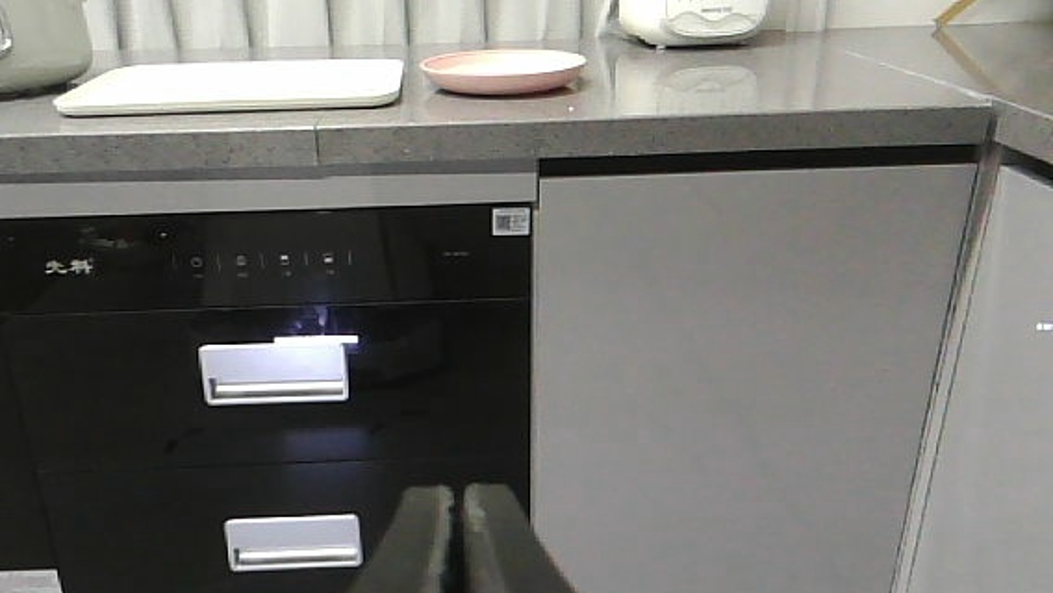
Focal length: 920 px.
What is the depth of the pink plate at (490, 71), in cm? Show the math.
Actual size: about 17.9 cm
Edges: (423, 71), (579, 71)
Size in pixels = 579 - 423 = 156 px
Distance = focal length * actual size / size in pixels = 920 * 17.9 / 156 = 105.6 cm
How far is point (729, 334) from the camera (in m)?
1.045
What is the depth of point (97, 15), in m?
1.502
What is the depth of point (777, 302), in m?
1.029
